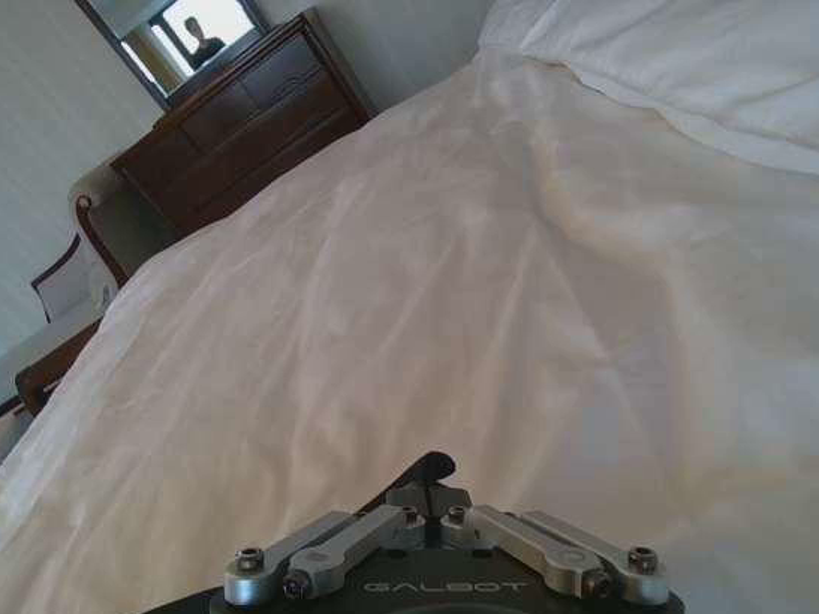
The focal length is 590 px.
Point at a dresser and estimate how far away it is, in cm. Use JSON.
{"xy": [288, 98], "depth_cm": 263.4}
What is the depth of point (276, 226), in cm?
98.2
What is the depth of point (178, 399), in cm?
66.6
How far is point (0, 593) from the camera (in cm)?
54.4
